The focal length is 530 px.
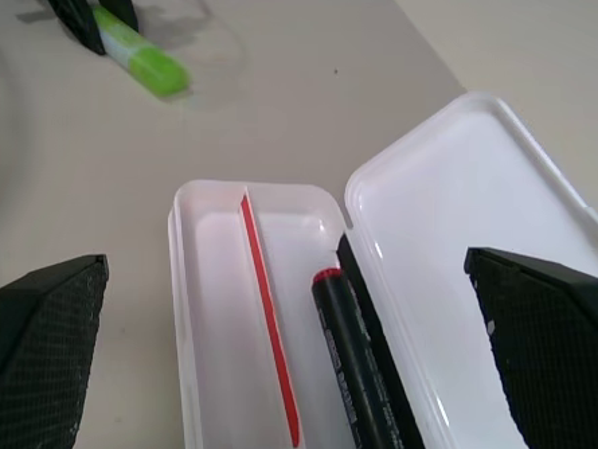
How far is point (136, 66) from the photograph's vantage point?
0.345m

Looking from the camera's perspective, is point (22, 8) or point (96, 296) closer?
point (96, 296)

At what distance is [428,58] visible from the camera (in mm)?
501

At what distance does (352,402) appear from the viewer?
0.712ft

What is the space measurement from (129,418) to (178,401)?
0.066ft

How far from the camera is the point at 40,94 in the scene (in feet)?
1.032

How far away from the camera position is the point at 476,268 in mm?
105

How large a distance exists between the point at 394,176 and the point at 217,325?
0.125 metres

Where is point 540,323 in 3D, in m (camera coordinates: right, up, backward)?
(0.036, -0.015, -0.083)

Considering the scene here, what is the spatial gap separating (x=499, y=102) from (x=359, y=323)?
12.1 cm

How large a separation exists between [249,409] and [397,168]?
14.8 centimetres

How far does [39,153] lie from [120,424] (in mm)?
163

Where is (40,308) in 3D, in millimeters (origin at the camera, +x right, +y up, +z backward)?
(-35, -11, -69)

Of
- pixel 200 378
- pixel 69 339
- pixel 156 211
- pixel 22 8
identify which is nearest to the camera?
pixel 69 339

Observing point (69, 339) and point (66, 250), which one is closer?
point (69, 339)

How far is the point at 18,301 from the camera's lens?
6.9cm

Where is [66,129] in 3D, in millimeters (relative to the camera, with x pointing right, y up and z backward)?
(-137, 56, -300)

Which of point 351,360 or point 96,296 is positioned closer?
point 96,296

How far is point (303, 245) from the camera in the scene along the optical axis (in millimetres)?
286

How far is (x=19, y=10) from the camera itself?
37.3cm

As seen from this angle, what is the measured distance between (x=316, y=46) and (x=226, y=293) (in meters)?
0.281

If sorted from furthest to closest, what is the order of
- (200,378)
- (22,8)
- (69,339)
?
1. (22,8)
2. (200,378)
3. (69,339)

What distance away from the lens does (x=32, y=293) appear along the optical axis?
0.070 metres
